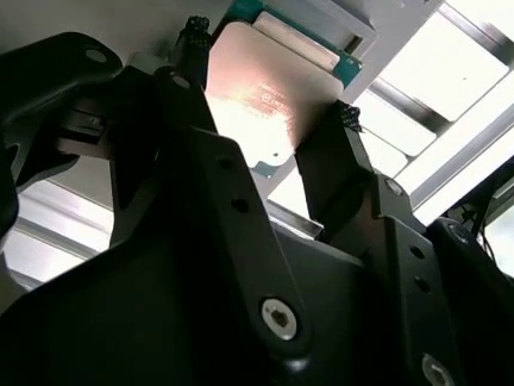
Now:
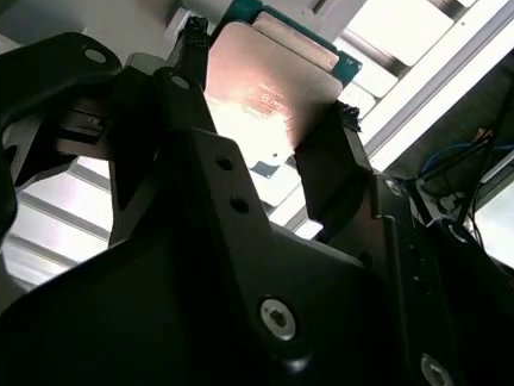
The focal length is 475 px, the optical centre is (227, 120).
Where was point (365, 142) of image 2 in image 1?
hidden
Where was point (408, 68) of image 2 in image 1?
[449, 124]
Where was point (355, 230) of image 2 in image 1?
on the gripper
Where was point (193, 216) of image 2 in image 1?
on the gripper
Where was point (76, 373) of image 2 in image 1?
on the gripper
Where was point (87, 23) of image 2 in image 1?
hidden
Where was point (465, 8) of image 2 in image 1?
out of view
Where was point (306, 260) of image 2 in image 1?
on the gripper
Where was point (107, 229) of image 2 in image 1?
hidden
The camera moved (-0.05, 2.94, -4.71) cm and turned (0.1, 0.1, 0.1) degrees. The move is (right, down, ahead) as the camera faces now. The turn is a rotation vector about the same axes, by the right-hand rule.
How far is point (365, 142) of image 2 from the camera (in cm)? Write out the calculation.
Match in image 1: hidden, so can't triangulate
Depth ≈ 27.7 cm
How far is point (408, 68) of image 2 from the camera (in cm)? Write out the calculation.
Match in image 1: (449, 124)
Lens distortion: small
With the camera's turn undone = (449, 124) rotated by (-0.1, -0.1, -0.1) degrees = (448, 124)
Shift in y = 124 - 68 = 56 px
Pixels from centre = 124 - 120 = 4 px
Depth = (focal length * move down - pixels from centre * move ahead) / shift = (475 * 2.94 - 4 * (-4.71)) / 56 = (1396.5 - (-18.84)) / 56 = 1415.34 / 56 = 25.3 cm
